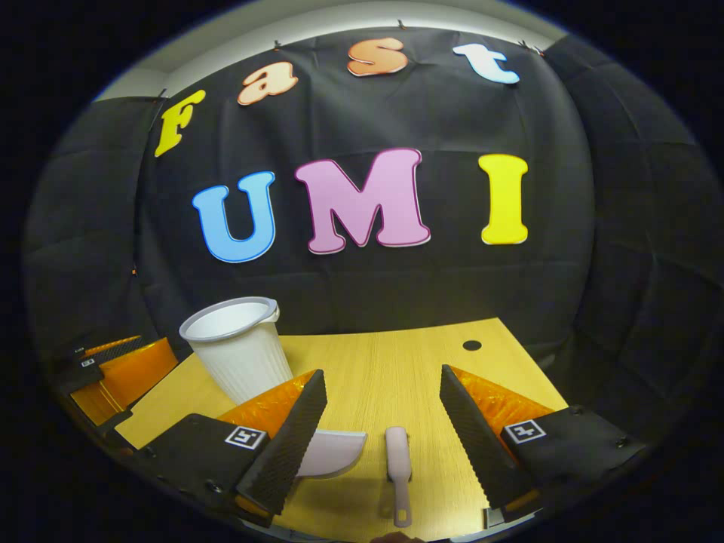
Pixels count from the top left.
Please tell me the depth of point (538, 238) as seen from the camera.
42.8 centimeters.
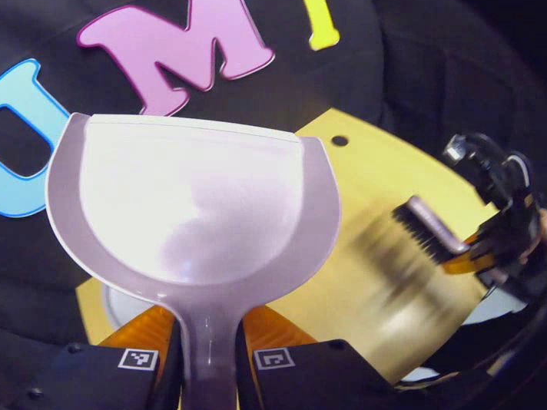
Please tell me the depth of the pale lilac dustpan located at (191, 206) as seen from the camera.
15.3 centimeters.
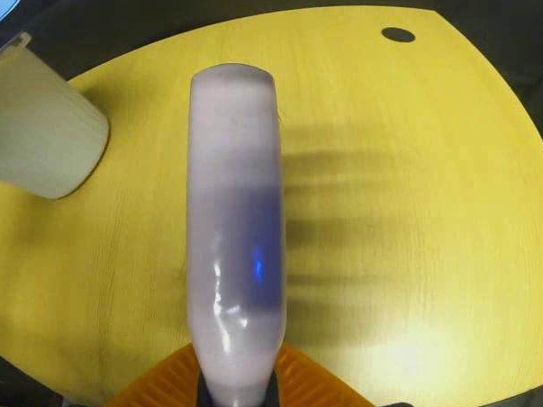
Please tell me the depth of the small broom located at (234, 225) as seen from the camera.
9.0 centimeters.
